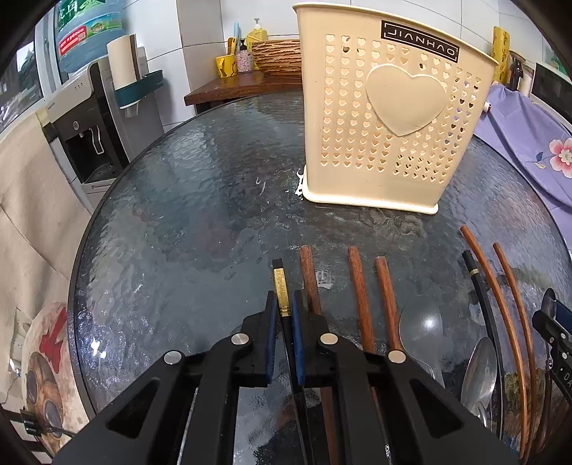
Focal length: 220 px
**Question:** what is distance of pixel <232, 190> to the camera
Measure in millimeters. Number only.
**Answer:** 203

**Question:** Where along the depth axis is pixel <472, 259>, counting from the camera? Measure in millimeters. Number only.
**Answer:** 134

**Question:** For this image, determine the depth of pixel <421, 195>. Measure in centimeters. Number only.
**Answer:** 16.4

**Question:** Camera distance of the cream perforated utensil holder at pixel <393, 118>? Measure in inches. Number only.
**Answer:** 4.5

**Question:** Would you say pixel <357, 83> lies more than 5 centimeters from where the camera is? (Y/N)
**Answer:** Y

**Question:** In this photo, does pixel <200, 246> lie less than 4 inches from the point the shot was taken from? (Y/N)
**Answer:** N

